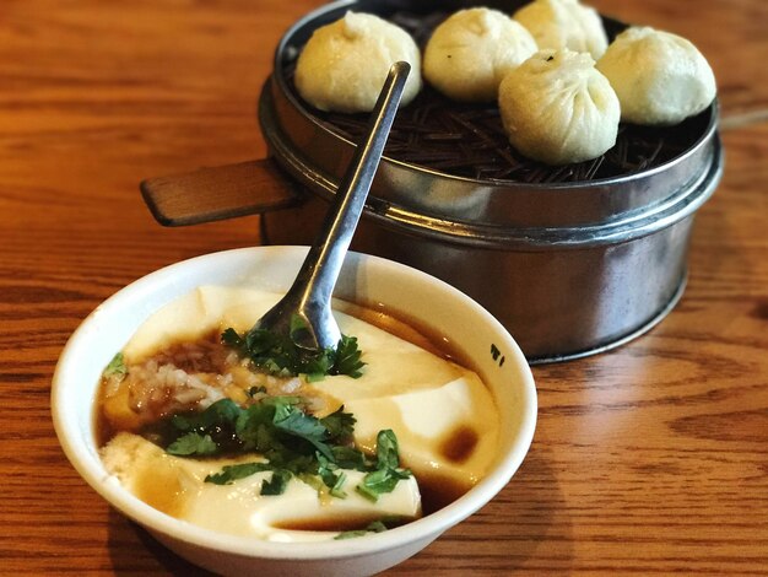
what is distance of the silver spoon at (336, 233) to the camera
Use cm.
Looks like 40.3 centimetres.
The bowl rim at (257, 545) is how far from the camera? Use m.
0.324 metres or so.
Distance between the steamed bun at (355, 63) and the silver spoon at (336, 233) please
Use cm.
approx 7.5 centimetres
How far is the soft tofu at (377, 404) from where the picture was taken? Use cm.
Approximately 37.6 centimetres.
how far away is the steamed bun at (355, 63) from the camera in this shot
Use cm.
Roughly 44.8 centimetres from the viewpoint.
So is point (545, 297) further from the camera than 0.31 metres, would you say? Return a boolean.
true
